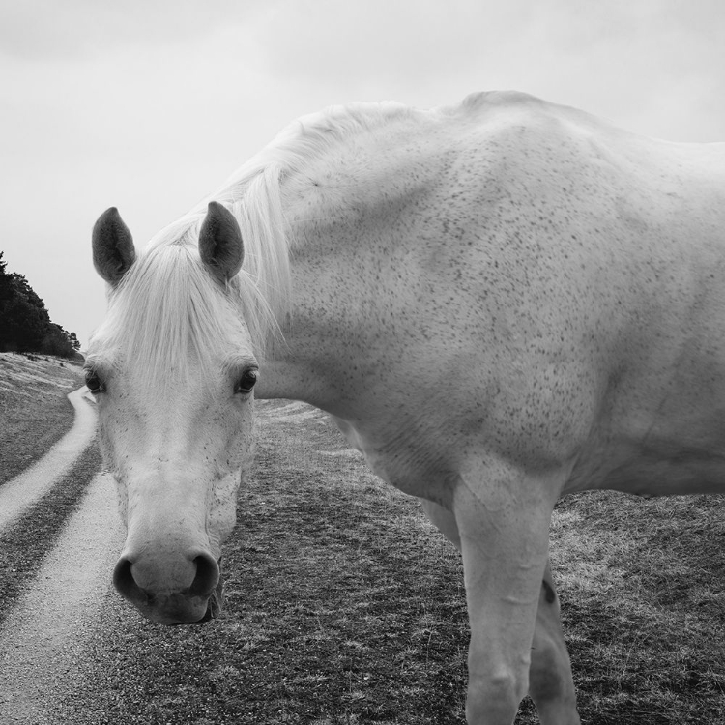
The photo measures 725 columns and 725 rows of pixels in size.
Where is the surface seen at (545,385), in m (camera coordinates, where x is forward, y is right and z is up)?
(2.37, 0.70, -0.09)

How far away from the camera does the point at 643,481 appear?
283cm

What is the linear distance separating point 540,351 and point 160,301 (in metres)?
1.40

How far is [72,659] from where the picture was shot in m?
4.21

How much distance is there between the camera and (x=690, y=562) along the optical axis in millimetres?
5605

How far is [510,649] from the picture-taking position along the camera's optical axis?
2363 mm

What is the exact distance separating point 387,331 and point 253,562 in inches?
186

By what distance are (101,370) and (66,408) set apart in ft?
86.7

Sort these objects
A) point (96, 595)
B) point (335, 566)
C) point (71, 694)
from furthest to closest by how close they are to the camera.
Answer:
1. point (335, 566)
2. point (96, 595)
3. point (71, 694)

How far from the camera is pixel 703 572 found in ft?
17.5

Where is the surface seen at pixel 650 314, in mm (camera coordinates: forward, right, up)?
(2525, 1173, 195)

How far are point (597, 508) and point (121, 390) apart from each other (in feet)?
22.5

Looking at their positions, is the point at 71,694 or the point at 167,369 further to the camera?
the point at 71,694

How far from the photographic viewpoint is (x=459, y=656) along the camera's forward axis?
4332 millimetres

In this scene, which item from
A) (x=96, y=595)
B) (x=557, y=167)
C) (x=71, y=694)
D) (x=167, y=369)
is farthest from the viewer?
(x=96, y=595)

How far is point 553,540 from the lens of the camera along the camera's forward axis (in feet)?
23.1

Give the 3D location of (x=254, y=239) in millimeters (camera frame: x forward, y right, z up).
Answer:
(2412, -420, 480)

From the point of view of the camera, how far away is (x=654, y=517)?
6691 millimetres

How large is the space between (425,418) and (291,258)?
0.86m

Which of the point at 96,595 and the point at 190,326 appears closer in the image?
the point at 190,326

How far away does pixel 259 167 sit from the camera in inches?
105

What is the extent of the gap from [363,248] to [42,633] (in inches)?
158

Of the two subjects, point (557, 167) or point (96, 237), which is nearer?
point (96, 237)
